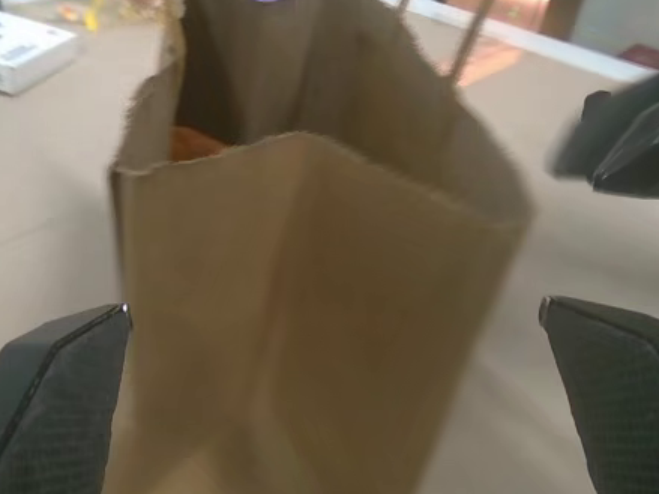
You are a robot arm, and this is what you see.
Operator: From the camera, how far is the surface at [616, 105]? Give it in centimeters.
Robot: around 19.9 cm
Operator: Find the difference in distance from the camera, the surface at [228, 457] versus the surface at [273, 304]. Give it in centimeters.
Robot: around 3.0 cm
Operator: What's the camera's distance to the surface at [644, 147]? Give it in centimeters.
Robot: around 18.7 cm
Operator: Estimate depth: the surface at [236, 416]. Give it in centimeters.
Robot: around 20.0 cm
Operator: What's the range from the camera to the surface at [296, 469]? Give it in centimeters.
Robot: around 20.0 cm
